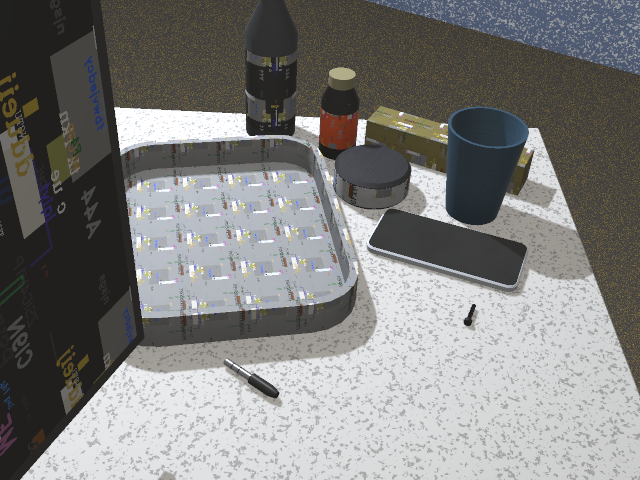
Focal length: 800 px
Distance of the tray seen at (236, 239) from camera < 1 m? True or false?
true
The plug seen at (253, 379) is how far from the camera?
The depth at the plug seen at (253, 379) is 0.661 m.
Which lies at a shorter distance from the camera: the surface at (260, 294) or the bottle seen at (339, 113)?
Comparing the surface at (260, 294) and the bottle seen at (339, 113), the smaller distance from the camera belongs to the surface at (260, 294).
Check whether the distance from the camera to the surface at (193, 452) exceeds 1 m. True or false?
false
